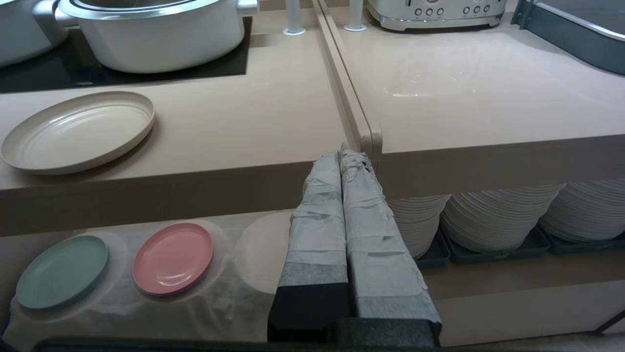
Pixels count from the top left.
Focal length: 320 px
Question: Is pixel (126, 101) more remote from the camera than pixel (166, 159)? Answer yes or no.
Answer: yes

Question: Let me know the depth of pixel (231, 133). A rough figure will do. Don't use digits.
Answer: four hundred sixty-nine millimetres

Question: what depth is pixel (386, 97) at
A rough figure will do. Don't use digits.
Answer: five hundred twenty-eight millimetres

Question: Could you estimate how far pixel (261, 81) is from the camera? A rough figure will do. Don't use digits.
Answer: five hundred eighty-five millimetres

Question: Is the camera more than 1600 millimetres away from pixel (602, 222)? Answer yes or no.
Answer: no

